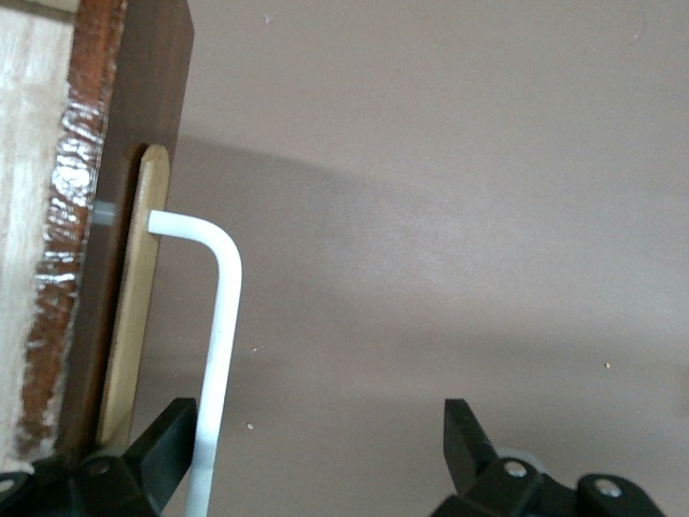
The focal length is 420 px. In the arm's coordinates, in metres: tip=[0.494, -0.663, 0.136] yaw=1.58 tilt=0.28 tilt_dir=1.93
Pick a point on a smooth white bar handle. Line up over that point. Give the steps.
Smooth white bar handle: at (222, 323)
Going straight down, the gripper lands at: (283, 350)
Error right in the picture ≈ -0.036 m
Error up in the picture ≈ 0.045 m
Picture right, in the arm's axes = (cos(yaw), sin(yaw)) = (cos(1.58), sin(1.58)) = (-0.009, 1.000)
Picture up, in the arm's axes = (-sin(yaw), cos(yaw)) = (-1.000, -0.009)
Move = error right * picture right + error up * picture up = -0.036 * (-0.009, 1.000) + 0.045 * (-1.000, -0.009) = (-0.045, -0.036) m
Target = tip + move = (0.494, -0.663) + (-0.045, -0.036) = (0.449, -0.699) m
Length of the move = sqrt((-0.045)^2 + (-0.036)^2) = 0.058 m
Lined up to begin with (within 0.02 m)? 0.058 >= 0.02, so no
